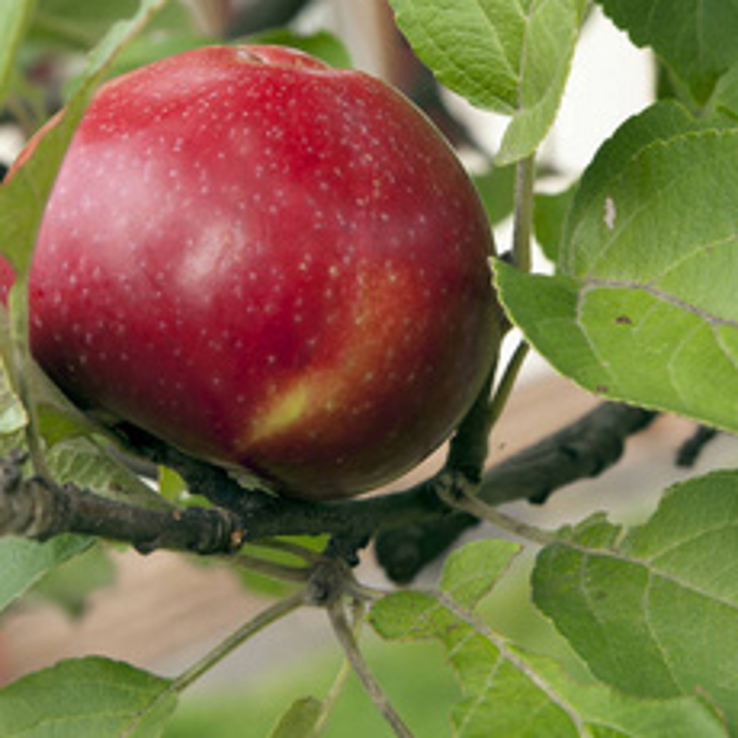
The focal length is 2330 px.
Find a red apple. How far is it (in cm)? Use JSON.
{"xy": [267, 271], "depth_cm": 33.0}
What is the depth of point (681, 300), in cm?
30.6
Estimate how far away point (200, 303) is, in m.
0.332
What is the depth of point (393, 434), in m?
0.349
